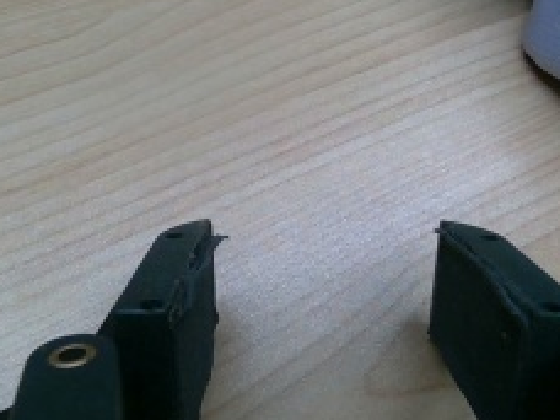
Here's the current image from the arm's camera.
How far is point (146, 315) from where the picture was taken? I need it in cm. 6.7
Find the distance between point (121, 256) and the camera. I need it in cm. 11.8
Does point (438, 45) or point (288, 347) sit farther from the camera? point (438, 45)
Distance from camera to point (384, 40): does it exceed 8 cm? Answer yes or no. yes
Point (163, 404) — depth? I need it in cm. 6.9
